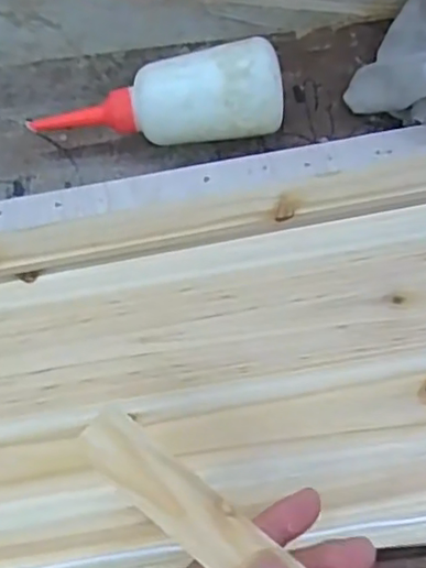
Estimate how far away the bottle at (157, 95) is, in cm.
46.0
